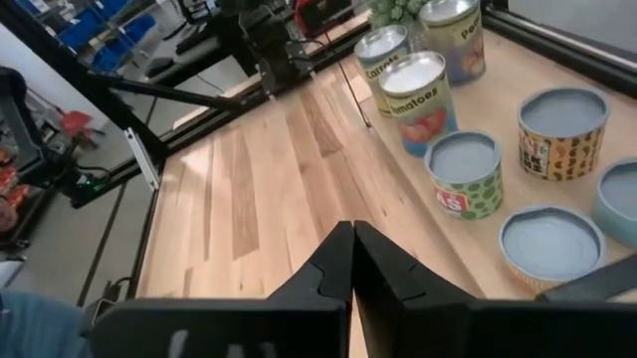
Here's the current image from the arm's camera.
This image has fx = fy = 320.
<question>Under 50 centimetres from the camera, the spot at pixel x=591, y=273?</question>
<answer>Yes.</answer>
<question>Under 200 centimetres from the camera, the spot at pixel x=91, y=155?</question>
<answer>No.</answer>
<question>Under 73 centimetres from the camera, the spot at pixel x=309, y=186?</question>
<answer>Yes.</answer>
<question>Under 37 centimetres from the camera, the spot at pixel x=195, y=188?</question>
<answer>No.</answer>
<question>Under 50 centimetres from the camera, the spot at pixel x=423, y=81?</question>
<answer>Yes.</answer>
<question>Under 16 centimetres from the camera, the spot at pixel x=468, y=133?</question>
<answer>No.</answer>
